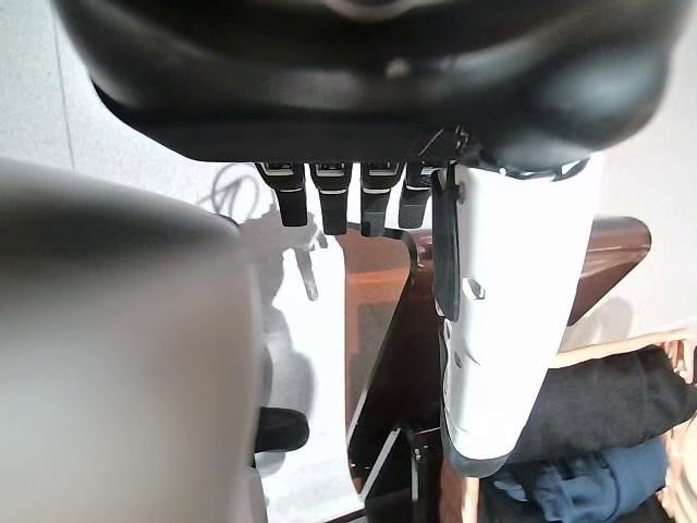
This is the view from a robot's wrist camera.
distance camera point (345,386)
62.4 cm.
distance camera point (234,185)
57.3 cm.
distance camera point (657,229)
81.6 cm.
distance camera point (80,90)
51.8 cm.
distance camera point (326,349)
61.3 cm.
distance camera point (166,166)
54.7 cm.
